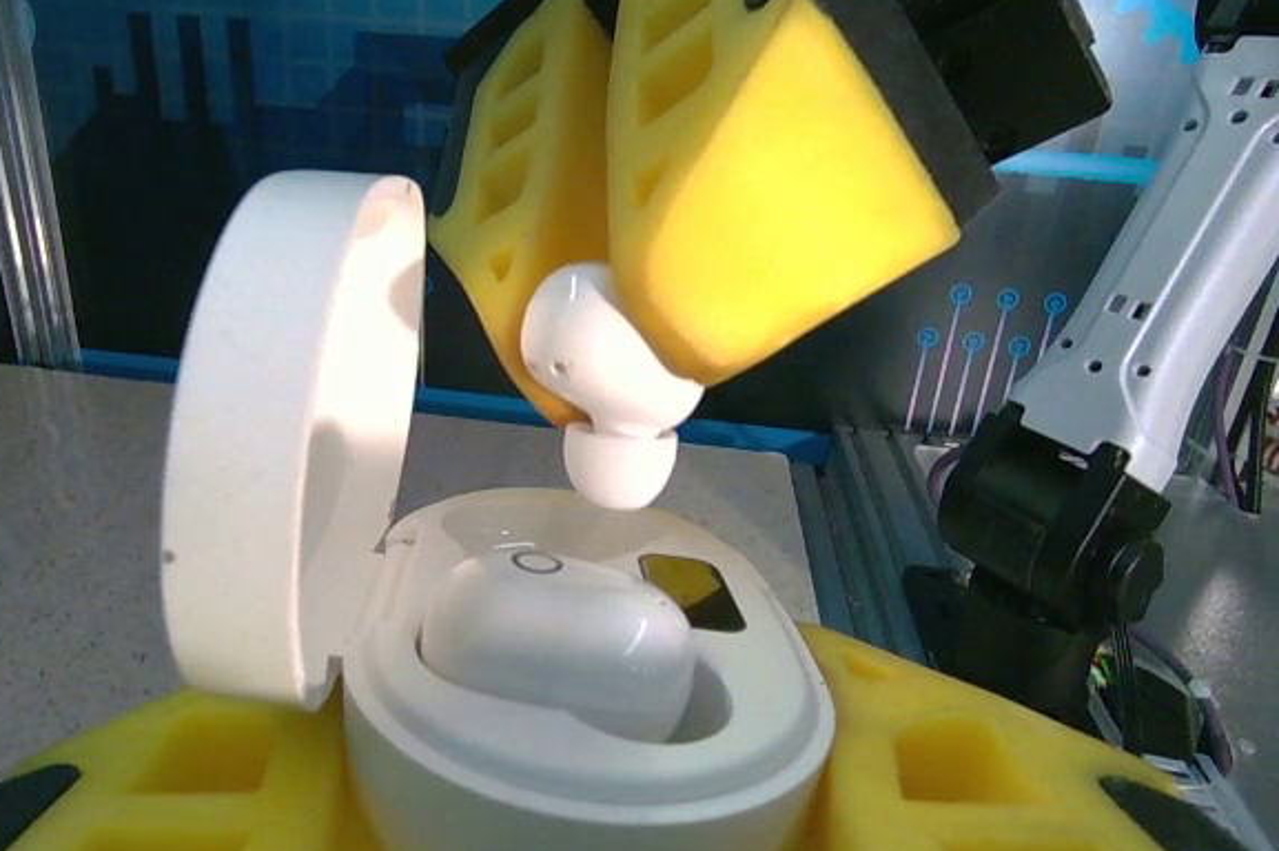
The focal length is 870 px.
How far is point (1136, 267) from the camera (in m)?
0.373
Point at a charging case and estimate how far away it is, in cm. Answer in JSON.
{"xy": [493, 796], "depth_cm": 5.7}
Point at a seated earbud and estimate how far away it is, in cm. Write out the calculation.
Location: (528, 626)
Endpoints: (436, 596), (692, 676)
Apparent size = sqrt((692 - 436)^2 + (676 - 596)^2) = 268 px
Physical size: about 2.2 cm
Depth = focal length * physical size / apparent size = 870 * 2.2 / 268 = 7.1 cm
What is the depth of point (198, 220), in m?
0.756
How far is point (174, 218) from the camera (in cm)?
75.8
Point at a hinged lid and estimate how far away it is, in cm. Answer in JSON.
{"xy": [295, 388], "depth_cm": 5.7}
